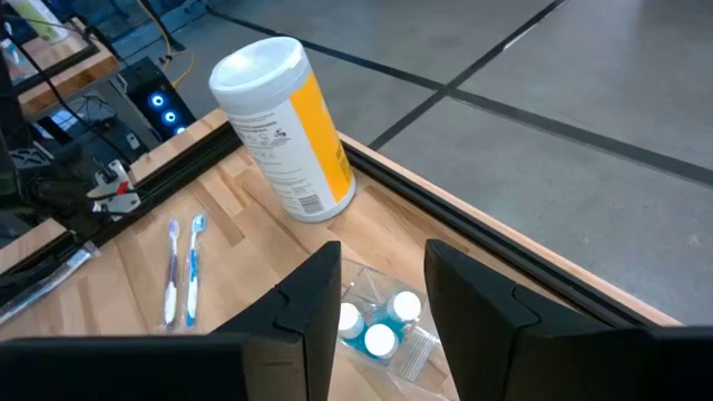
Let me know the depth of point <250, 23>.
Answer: around 3.65 m
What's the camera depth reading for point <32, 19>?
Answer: around 1.51 m
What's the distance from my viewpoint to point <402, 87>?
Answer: around 2.17 m
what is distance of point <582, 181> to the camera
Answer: around 1.42 m
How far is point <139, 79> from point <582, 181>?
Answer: around 2.24 m
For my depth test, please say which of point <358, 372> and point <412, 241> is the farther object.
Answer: point <412, 241>
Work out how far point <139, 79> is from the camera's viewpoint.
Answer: around 2.00 m
